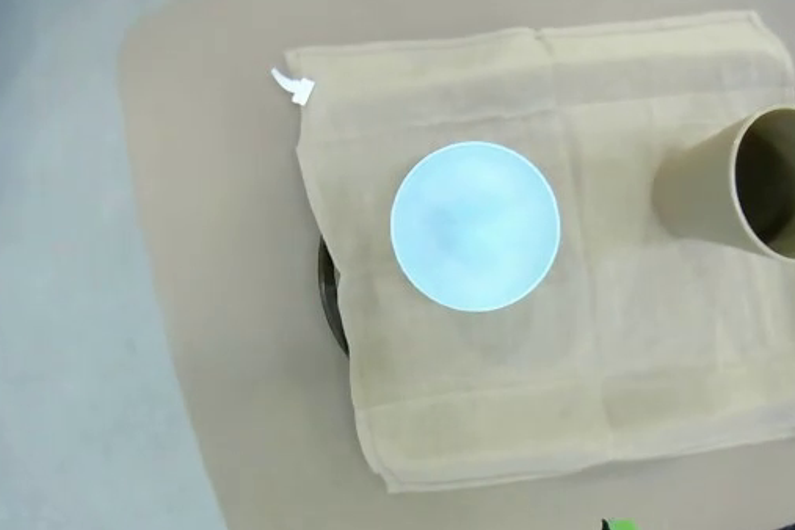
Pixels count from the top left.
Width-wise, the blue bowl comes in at 11.5cm.
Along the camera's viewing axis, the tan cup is 32.3cm out.
